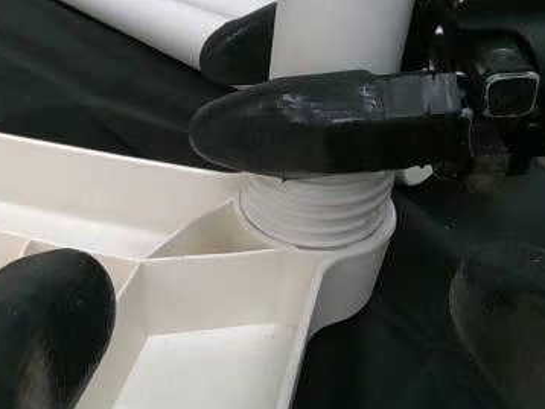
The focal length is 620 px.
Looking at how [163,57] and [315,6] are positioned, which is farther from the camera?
[163,57]

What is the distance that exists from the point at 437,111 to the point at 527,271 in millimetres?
80

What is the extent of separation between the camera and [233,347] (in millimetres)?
187

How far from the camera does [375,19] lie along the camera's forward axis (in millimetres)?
162

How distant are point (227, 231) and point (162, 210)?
32 mm

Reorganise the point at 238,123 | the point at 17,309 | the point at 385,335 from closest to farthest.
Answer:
the point at 17,309, the point at 238,123, the point at 385,335

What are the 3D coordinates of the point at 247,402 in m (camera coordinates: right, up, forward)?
(-0.007, -0.055, 0.171)

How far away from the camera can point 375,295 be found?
9.18 inches

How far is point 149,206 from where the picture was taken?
0.223m

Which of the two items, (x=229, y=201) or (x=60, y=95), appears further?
(x=60, y=95)

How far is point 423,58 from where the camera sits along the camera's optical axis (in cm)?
18.9

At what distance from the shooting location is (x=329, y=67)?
0.168 meters

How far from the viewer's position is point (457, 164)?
167 millimetres

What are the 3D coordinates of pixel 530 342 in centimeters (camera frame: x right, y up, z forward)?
(3.3, -1.8, 8.1)

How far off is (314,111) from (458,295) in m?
0.065

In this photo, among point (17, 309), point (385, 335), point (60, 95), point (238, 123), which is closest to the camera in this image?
point (17, 309)

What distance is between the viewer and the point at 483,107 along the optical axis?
159mm

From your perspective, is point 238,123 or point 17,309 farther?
point 238,123

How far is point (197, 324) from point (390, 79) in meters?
0.093

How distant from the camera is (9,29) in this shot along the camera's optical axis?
16.58 inches

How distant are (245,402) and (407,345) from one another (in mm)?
69

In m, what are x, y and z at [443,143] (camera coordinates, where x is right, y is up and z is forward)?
(0.044, 0.016, 0.162)

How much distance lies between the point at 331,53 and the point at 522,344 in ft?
0.339
